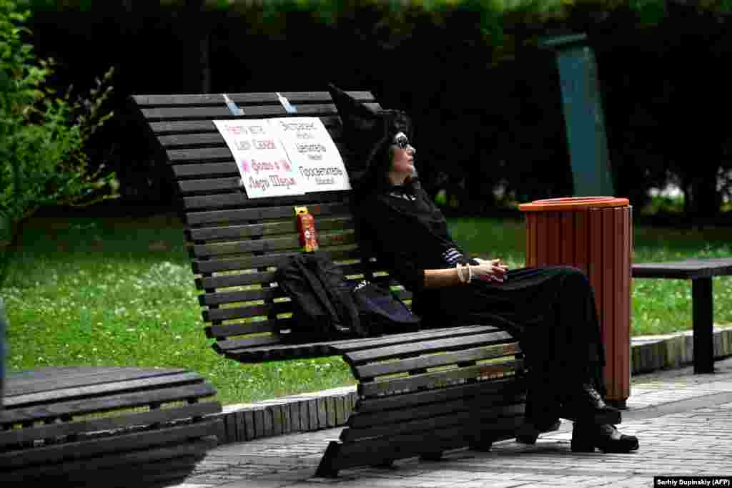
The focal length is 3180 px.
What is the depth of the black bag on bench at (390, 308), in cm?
1446.1
